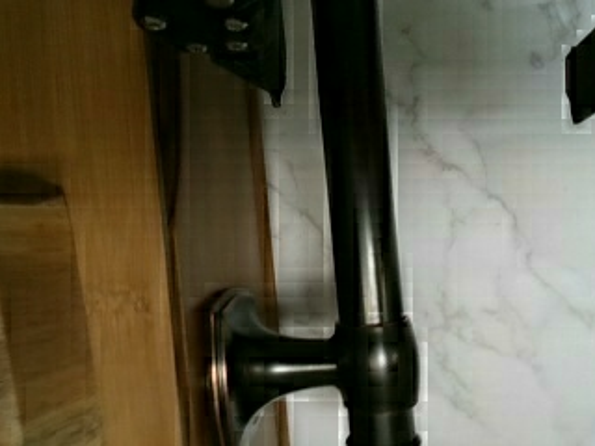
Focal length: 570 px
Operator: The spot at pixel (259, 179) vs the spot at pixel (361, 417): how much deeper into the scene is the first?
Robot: 7.6 centimeters.
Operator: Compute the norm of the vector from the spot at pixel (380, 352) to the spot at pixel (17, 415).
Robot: 10.2 centimeters.
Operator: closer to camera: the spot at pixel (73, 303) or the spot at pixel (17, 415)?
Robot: The spot at pixel (17, 415).
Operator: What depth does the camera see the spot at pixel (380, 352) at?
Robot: 17.9 centimeters.
